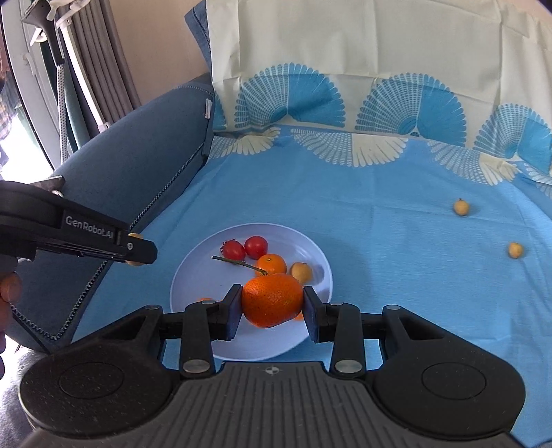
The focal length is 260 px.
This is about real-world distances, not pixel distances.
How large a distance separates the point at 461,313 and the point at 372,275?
131 mm

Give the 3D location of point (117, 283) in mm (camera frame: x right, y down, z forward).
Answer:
(-226, 75, 322)

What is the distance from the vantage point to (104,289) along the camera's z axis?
30.5cm

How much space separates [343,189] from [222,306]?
373 mm

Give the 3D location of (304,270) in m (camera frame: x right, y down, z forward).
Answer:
(0.037, 0.046, 0.304)

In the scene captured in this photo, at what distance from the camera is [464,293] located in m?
0.259

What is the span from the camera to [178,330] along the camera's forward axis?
8.7 cm

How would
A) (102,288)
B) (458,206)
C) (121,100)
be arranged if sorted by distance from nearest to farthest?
(102,288), (458,206), (121,100)

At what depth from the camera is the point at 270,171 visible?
49.4 cm

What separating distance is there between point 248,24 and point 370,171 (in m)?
0.434

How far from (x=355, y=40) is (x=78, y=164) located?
1.910ft

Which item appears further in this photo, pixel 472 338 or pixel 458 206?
pixel 458 206

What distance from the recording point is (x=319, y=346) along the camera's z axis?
0.836 feet

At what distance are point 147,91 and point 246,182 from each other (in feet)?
2.406

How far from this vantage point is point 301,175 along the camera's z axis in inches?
18.59

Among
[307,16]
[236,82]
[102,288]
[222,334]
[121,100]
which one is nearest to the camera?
[222,334]

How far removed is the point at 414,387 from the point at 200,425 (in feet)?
0.154

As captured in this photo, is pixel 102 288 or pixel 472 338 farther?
pixel 102 288

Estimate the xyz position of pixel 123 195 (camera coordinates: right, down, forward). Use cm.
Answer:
(-24.4, -5.8, 36.9)

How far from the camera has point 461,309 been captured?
0.806 ft

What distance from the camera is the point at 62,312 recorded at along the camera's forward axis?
0.249 metres

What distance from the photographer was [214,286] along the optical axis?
0.322 m

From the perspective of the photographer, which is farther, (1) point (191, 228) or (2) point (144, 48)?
(2) point (144, 48)
